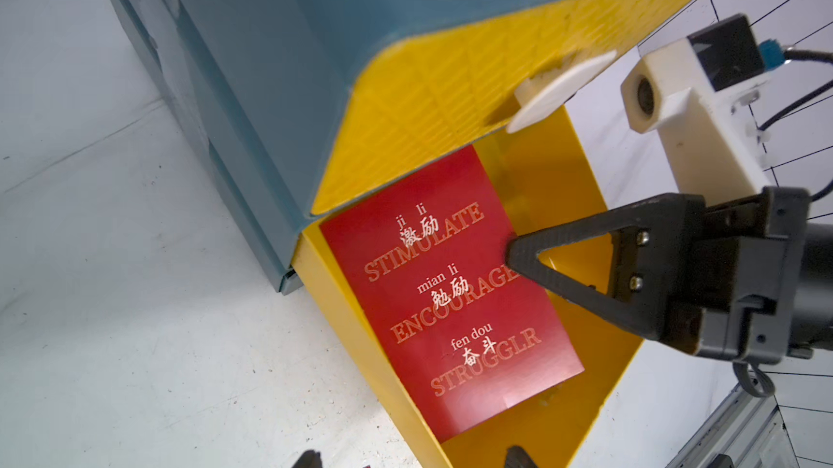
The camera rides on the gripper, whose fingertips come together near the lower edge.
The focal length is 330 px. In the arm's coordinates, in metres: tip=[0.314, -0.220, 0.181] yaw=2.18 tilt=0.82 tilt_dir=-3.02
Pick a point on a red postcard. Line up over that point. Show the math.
Red postcard: pixel (466, 324)
Going straight down, the gripper lands at: (306, 400)
Offset right in the image ≈ 0.071 m
Offset up in the image ≈ 0.046 m
Image right, in the arm's axes = (cos(yaw), sin(yaw)) = (cos(2.18), sin(2.18)) = (-0.572, 0.820)
Image up, in the arm's axes = (-sin(yaw), cos(yaw)) = (-0.820, -0.572)
Move = offset right × image right + offset up × image up = 0.071 × (-0.572, 0.820) + 0.046 × (-0.820, -0.572) = (-0.078, 0.032) m
Target = tip + move = (0.314, -0.220) + (-0.078, 0.032) = (0.236, -0.188) m
Length of the move = √((-0.078)² + 0.032²) = 0.084 m
Lined up before the move (within 0.02 m)? 0.084 ≥ 0.02, so no
